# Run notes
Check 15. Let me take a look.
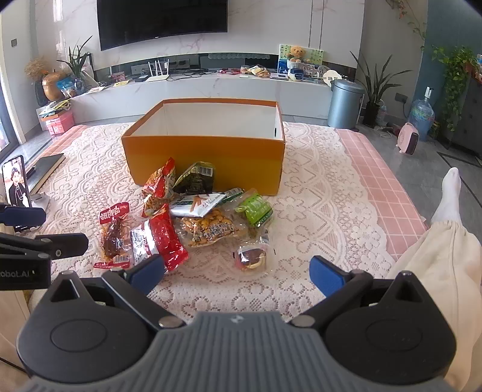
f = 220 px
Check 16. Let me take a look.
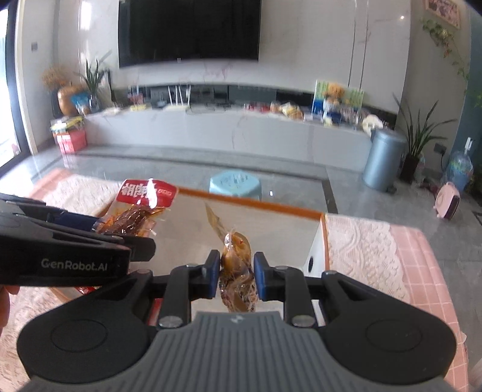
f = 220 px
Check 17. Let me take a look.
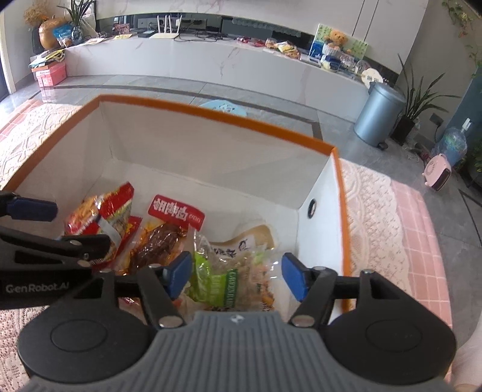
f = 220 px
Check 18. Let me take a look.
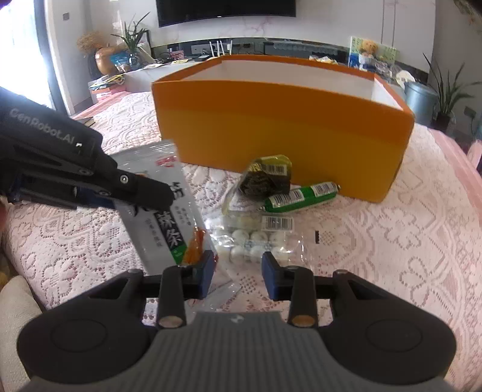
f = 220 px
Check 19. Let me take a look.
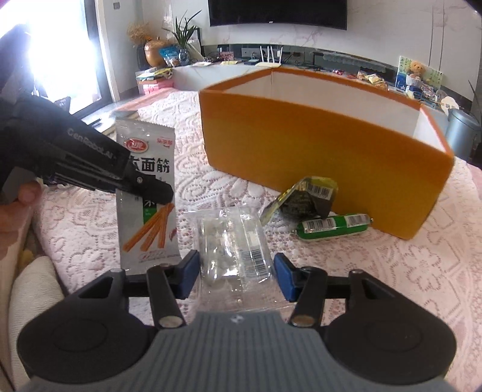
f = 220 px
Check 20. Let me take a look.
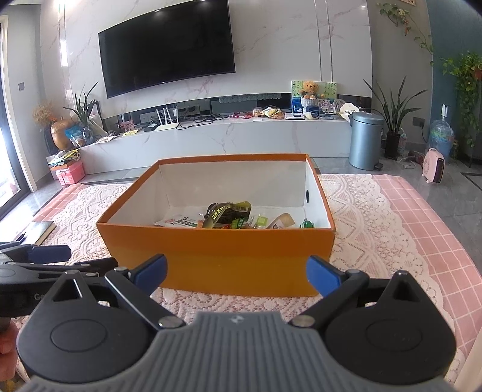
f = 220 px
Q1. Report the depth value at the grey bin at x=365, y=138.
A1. Somewhere near 135.9 cm.

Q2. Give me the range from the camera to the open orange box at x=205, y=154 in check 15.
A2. 37.3 cm.

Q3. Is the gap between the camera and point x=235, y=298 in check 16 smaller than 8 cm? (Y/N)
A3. N

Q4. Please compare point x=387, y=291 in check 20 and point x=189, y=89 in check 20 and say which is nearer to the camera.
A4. Should be point x=387, y=291 in check 20.

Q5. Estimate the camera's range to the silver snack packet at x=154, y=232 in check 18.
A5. 13.8 cm or so.

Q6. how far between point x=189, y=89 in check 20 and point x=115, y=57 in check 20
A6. Straight line: 78.5 cm.

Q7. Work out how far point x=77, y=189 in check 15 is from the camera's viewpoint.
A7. Its depth is about 43.7 cm.

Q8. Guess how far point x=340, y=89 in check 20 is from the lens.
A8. 159.7 cm, roughly.

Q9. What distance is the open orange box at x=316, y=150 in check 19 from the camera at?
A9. Around 21.5 cm.

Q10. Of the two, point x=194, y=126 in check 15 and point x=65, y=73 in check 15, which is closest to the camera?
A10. Going with point x=194, y=126 in check 15.

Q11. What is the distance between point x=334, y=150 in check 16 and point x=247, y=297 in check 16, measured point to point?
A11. Approximately 157.4 cm.

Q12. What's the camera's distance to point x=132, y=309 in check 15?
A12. About 6.4 cm.

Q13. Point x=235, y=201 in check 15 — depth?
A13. Around 35.4 cm.

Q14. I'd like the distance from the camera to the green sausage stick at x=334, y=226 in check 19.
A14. That's 21.1 cm.

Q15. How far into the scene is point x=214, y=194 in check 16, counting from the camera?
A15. That's 30.5 cm.

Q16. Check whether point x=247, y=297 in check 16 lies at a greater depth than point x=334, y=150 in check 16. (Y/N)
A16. N

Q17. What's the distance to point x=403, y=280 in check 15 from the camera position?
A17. I'd say 7.1 cm.

